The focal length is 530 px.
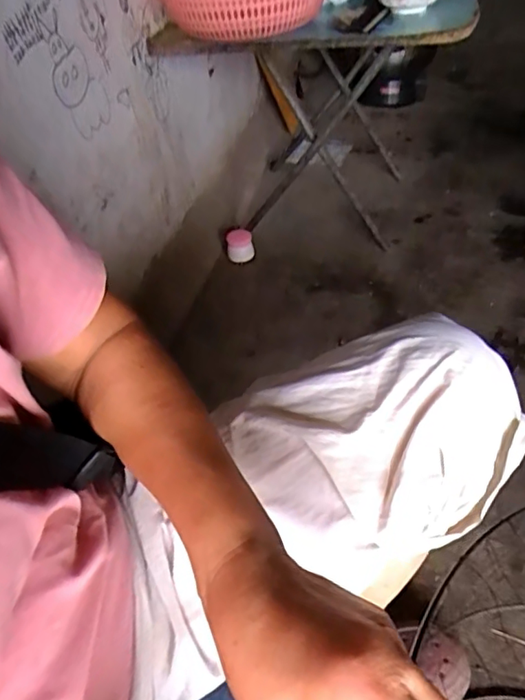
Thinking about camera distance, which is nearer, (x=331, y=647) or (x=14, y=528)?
(x=331, y=647)

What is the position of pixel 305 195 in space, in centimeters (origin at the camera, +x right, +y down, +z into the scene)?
(11.1, -40.0, 134.8)

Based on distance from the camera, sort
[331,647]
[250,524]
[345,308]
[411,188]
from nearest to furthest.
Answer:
[331,647]
[250,524]
[345,308]
[411,188]

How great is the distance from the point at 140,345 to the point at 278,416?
4.70 inches

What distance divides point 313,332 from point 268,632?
851mm

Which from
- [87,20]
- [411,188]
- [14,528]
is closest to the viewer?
[14,528]

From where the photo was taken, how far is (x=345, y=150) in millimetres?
1552

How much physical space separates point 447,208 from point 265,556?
1.19 meters

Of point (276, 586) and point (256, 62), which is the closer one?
point (276, 586)

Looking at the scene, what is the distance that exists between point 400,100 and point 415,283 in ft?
3.13

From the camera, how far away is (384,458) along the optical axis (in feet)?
1.25

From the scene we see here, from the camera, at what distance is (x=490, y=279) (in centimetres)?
110.9

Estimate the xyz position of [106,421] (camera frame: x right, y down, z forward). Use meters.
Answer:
(-0.103, 0.047, 0.351)

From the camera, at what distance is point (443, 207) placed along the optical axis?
1.28 meters

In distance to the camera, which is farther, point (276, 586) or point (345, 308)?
point (345, 308)

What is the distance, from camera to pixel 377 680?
20.8cm

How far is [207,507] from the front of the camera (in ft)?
0.92

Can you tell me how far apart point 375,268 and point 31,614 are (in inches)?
39.48

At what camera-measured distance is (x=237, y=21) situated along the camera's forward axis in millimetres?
817

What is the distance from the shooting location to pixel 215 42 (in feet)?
2.85

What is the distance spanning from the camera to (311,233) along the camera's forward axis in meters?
1.32

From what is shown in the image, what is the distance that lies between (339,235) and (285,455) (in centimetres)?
94.7

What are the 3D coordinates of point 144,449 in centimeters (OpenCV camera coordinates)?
(-7.1, 6.0, 32.3)
